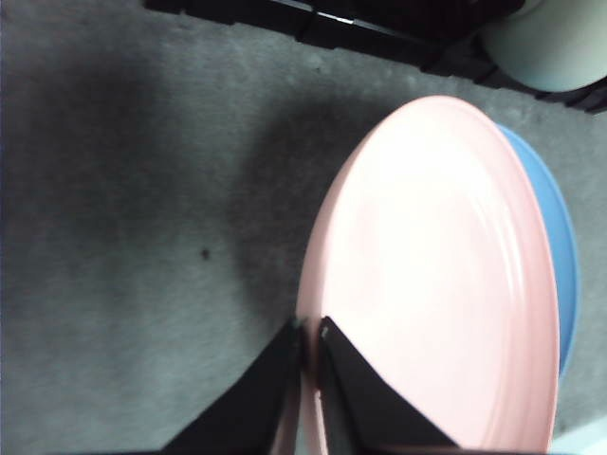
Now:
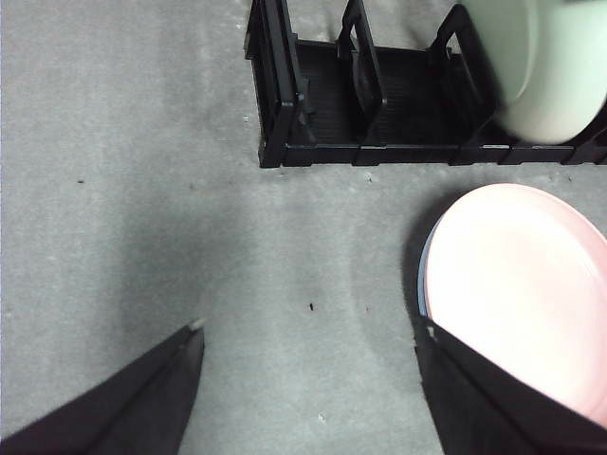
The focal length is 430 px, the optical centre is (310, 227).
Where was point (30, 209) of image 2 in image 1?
out of view
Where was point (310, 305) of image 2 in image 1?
[204, 252]
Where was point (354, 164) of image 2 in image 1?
[299, 39]
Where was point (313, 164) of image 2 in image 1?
[237, 23]
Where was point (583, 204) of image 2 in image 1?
[545, 152]
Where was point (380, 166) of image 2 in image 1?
[336, 51]
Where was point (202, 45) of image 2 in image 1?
out of view
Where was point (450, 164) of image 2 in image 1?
[422, 70]
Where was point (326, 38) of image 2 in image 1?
out of view
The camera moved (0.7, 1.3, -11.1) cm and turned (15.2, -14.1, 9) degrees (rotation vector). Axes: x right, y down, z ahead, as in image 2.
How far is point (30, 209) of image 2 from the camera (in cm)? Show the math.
Same point in image 1: out of view, so can't triangulate
Depth ≈ 28.1 cm
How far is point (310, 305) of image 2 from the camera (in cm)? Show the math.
Same point in image 1: (204, 252)
Lens distortion: small
With the camera's turn undone = (204, 252) rotated by (-15.2, 14.1, -9) degrees = (324, 377)
Disparity in y = 377 − 305 = 72 px
Pixels from centre = 377 − 227 = 150 px
Depth = (focal length × move down − pixels from centre × move ahead) / disparity = (430 × 1.3 − 150 × (-11.1)) / 72 = (559 − (-1665)) / 72 = 2224 / 72 = 30.9 cm
